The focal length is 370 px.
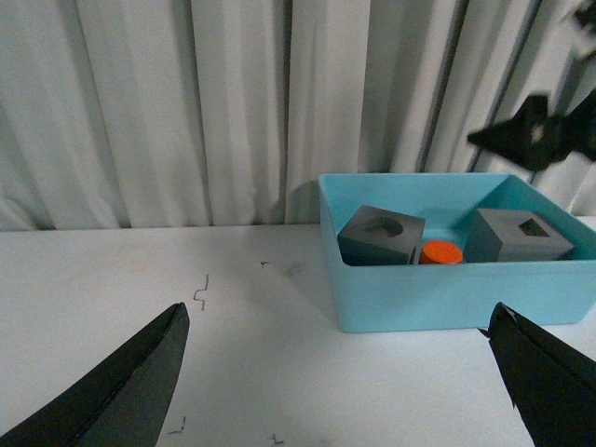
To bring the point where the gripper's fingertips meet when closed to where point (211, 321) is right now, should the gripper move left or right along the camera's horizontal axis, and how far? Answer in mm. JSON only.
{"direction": "left", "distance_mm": 113}

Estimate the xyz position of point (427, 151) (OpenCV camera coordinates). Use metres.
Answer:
(0.208, -0.124, 0.592)

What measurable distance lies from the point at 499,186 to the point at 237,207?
16.89 inches

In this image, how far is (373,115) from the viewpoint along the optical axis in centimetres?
55.3

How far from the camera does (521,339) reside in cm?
8.6

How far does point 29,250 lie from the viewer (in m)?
0.57

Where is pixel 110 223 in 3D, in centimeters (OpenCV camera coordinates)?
(-31.7, -0.9, 62.5)

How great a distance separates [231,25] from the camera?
1.478ft

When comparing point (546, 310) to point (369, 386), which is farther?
point (546, 310)

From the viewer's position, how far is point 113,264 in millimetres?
545

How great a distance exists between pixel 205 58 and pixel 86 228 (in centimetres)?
35.8

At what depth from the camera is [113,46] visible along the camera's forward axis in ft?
1.49

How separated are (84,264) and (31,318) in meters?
0.11

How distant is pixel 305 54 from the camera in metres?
0.47

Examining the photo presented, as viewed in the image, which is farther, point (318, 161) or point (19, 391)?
point (318, 161)

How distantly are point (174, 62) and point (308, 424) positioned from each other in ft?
1.48

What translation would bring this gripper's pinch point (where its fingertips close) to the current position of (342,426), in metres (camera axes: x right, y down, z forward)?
(0.032, 0.160, 0.238)

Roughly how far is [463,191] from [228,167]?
37.5 cm

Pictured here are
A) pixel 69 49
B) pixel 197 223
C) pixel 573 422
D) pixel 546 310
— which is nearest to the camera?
pixel 573 422

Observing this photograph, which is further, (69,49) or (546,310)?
(69,49)

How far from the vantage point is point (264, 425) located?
340 mm

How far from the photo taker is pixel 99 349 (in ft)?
1.36

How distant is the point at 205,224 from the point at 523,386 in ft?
1.96

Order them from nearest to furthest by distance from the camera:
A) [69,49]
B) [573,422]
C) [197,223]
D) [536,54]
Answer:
1. [573,422]
2. [69,49]
3. [536,54]
4. [197,223]

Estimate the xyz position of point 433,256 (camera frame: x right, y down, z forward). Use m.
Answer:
(0.168, 0.034, 0.459)

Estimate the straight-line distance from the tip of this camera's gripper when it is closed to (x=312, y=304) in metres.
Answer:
0.39

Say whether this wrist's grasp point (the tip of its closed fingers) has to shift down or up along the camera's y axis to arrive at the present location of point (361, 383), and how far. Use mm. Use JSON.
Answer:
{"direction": "down", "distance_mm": 136}
